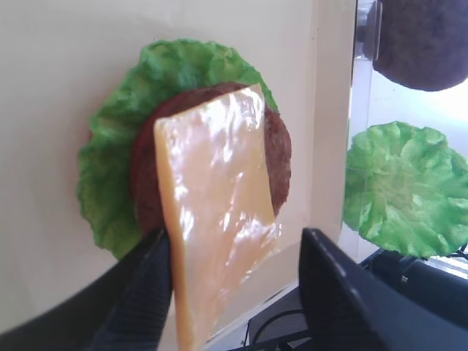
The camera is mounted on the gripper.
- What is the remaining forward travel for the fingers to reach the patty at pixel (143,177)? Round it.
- About 0.03 m
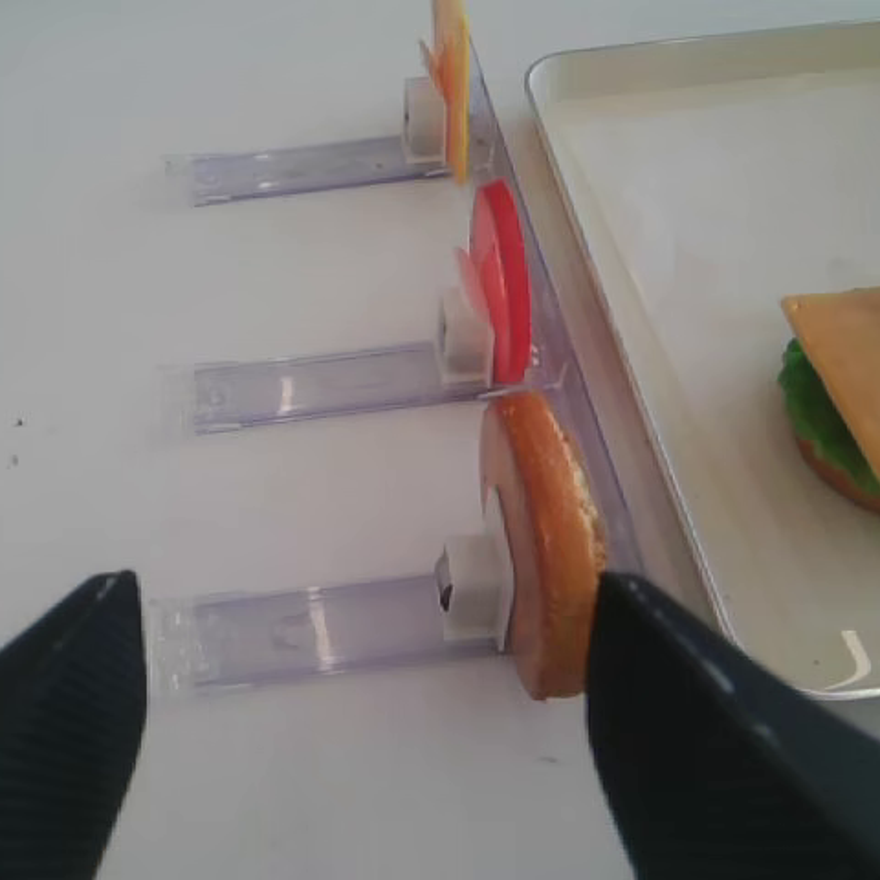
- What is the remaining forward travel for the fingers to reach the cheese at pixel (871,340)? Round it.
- About 0.21 m
